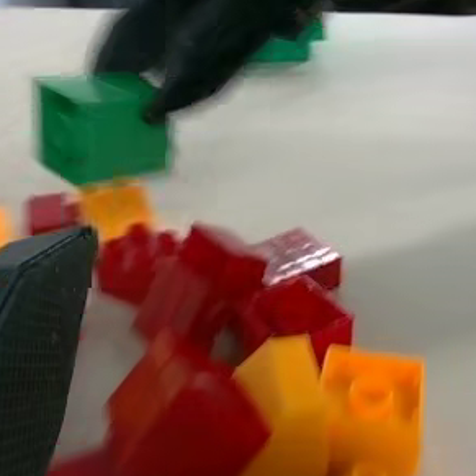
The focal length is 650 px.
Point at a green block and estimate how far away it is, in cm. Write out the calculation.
Location: (94, 134)
Edges: (37, 132), (166, 125)
Size in pixels = sqrt((166 - 37)**2 + (132 - 125)**2) = 129 px
Physical size ~ 5.2 cm
Depth = focal length * physical size / size in pixels = 650 * 5.2 / 129 = 26.2 cm
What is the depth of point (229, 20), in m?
0.244
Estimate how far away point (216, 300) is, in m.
0.240
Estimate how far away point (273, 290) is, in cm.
23.7
